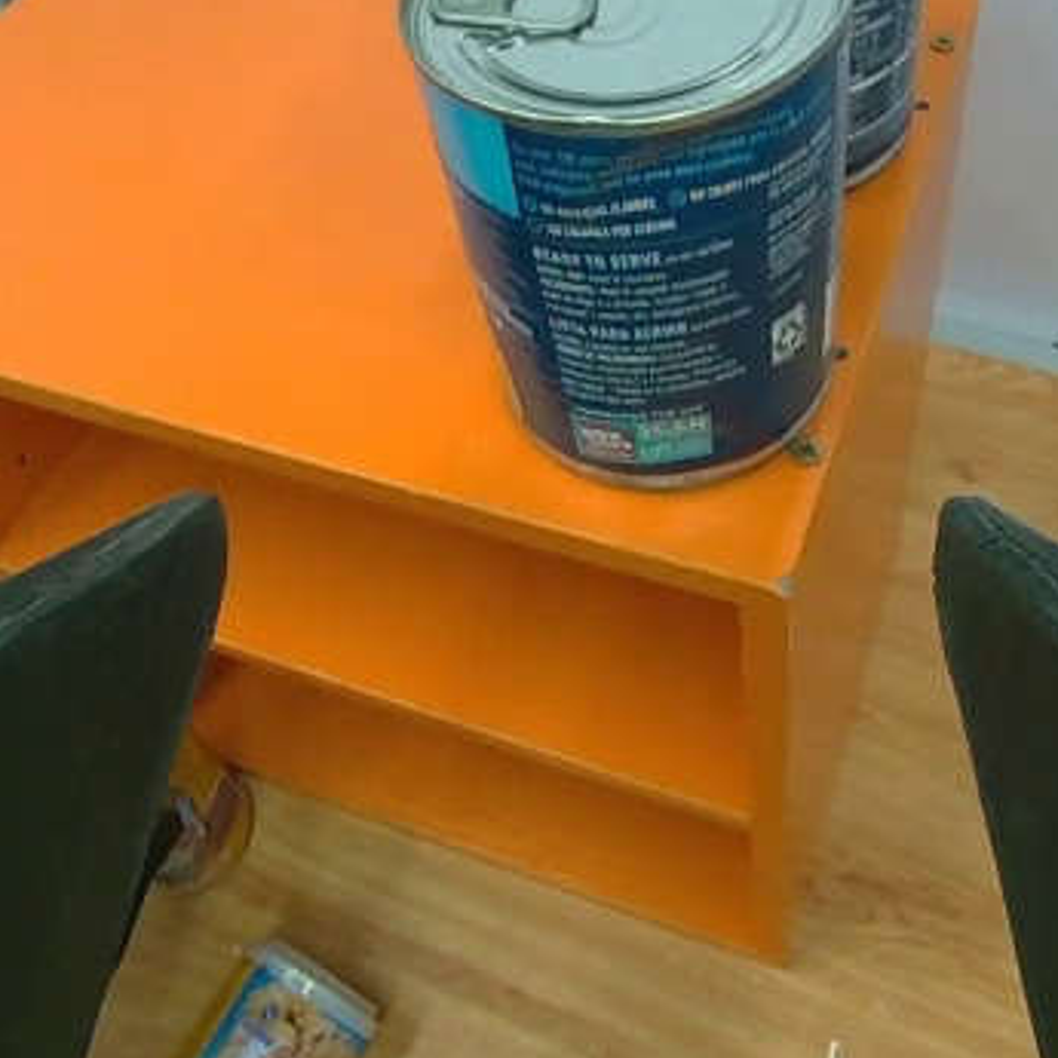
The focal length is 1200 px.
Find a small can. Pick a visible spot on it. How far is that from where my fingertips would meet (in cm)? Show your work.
Where the fingertips would meet: at (574, 529), depth: about 14.9 cm
Small can: at (624, 29), depth: about 21.6 cm
Forward = object depth - fingertip depth = 21.6 - 14.9 = 6.7 cm
Right of the fingertips: about 0.6 cm
Down from the fingertips: about -8.2 cm
Straight-line distance = sqrt(forward^2 + right^2 + down^2) = sqrt(6.7^2 + 0.6^2 + (-8.2)^2) = 10.6 cm
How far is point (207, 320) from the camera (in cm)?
33.2
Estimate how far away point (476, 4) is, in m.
0.224
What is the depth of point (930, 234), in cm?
40.6
